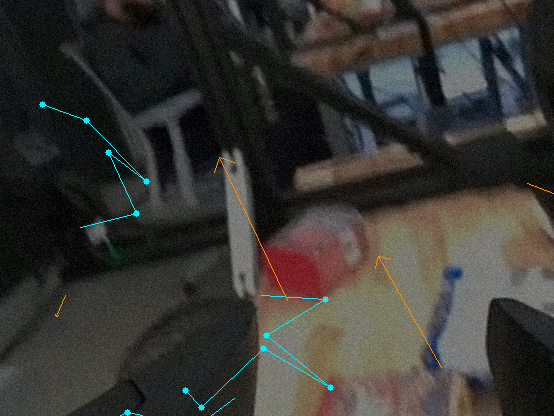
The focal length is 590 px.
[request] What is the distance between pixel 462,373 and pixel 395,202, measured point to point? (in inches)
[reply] ~12.8 inches.
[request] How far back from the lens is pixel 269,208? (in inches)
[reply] ~25.8 inches.
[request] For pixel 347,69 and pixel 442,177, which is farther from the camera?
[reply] Pixel 347,69.
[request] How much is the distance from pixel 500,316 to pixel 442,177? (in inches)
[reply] ~21.1 inches.
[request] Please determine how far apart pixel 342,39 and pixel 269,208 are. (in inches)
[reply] ~45.9 inches.
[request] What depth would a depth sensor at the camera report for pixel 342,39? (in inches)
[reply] ~66.9 inches.
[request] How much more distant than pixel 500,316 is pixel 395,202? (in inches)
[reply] ~20.8 inches.
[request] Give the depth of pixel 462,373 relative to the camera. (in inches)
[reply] ~12.8 inches.
